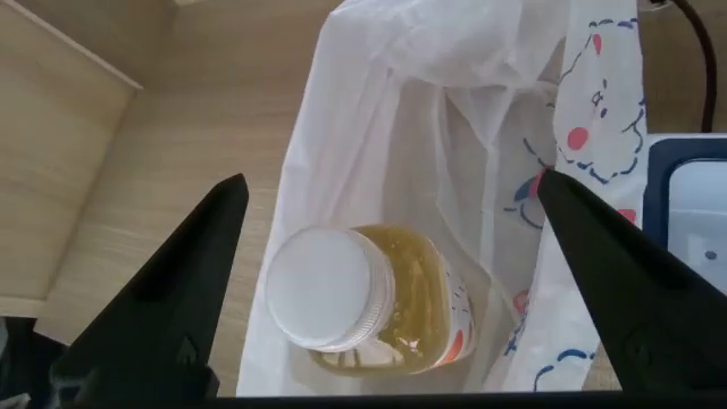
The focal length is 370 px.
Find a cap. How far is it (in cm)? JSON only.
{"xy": [329, 283], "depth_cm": 9.2}
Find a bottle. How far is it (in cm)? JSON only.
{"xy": [367, 299], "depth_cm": 9.5}
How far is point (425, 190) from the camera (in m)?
0.273
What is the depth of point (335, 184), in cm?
22.0
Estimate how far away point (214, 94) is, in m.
0.440
